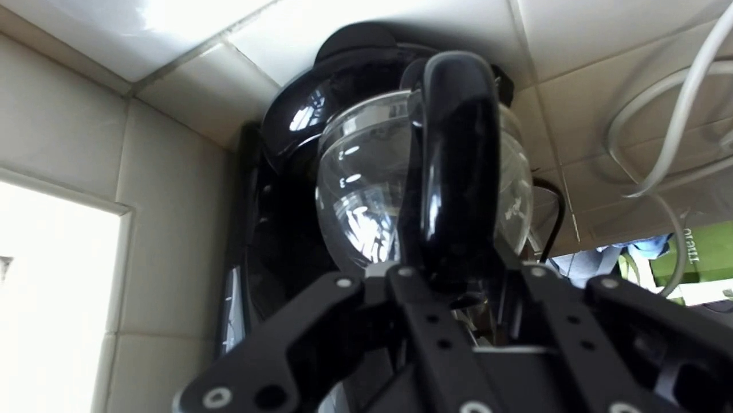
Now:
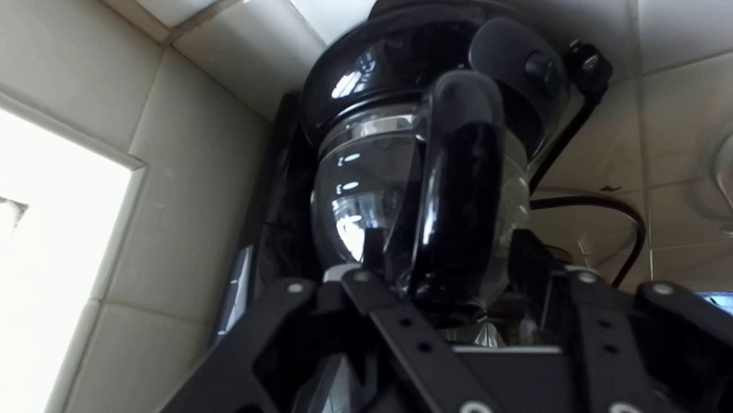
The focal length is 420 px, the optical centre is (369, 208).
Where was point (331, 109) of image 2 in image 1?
[290, 140]
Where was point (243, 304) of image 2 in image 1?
[239, 317]
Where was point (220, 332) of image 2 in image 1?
[224, 343]
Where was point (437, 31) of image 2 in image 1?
[372, 72]
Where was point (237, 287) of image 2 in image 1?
[231, 303]
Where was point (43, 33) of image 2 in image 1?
[24, 106]
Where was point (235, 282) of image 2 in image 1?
[229, 299]
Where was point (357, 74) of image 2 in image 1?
[310, 109]
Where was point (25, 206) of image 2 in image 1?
[10, 259]
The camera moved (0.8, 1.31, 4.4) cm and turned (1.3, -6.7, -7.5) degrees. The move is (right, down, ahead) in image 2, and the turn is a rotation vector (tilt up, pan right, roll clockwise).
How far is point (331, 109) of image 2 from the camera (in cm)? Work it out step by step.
In image 1: (290, 140)
Lens distortion: small
Without the rotation = (290, 140) rotated by (-1.3, 6.7, 7.5) degrees = (349, 144)
Shift in y = 144 - 109 = 35 px
Pixels from centre = 144 - 208 = -64 px
Depth = (focal length * move down - pixels from centre * move ahead) / shift = (420 * 1.31 - (-64) * 4.4) / 35 = (550.2 - (-281.6)) / 35 = 831.8 / 35 = 23.8 cm
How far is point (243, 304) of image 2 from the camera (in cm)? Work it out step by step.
In image 1: (239, 317)
Lens distortion: small
Without the rotation = (239, 317) rotated by (-1.3, 6.7, 7.5) degrees = (277, 309)
Shift in x = 277 - 243 = 34 px
Pixels from centre = 277 - 369 = -92 px
Depth = (focal length * move right - pixels from centre * move ahead) / shift = (420 * 0.8 - (-92) * 4.4) / 34 = (336 - (-404.8)) / 34 = 740.8 / 34 = 21.8 cm
